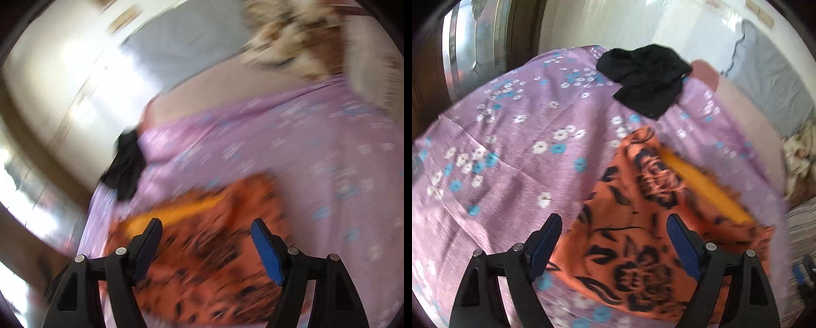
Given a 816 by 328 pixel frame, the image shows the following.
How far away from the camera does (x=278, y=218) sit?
0.220 metres

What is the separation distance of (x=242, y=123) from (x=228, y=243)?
0.359 metres

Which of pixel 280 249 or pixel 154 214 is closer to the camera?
pixel 280 249

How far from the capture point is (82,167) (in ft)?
3.297

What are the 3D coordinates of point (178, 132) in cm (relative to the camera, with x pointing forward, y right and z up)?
(52.2, -9.1, 15.9)

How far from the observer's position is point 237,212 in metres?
0.249

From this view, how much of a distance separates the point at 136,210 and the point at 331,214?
498 mm

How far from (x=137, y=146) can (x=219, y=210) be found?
19.38 inches

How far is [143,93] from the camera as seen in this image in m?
0.681

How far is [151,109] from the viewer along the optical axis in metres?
0.554

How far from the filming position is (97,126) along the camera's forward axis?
2.595 ft

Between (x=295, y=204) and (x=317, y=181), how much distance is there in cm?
6.5

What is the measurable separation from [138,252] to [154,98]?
69.1 cm

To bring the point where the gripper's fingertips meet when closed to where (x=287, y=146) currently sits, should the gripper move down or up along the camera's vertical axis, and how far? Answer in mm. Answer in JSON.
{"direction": "up", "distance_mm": 106}

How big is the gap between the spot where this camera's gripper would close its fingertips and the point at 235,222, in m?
0.128

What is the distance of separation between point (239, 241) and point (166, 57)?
26.33 inches

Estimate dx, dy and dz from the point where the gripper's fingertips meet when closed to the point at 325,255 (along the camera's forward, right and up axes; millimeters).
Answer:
(19, 171, -74)

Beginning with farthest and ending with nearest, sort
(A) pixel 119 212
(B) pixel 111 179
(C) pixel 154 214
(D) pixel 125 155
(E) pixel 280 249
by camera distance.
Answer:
(D) pixel 125 155 > (B) pixel 111 179 > (A) pixel 119 212 > (C) pixel 154 214 > (E) pixel 280 249

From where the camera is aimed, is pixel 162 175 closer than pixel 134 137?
Yes

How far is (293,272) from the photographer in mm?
55

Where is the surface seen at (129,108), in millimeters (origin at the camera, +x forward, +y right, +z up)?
(734, -422, 389)

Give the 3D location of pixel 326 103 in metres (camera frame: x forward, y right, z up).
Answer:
(0.317, 0.363, 0.220)

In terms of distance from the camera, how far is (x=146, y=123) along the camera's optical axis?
563 mm

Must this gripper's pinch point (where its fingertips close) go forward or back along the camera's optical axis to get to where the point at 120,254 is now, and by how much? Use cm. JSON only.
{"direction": "back", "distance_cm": 6.0}

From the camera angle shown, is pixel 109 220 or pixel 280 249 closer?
pixel 280 249

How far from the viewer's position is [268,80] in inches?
15.53

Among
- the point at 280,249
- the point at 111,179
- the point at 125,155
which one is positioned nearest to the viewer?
the point at 280,249
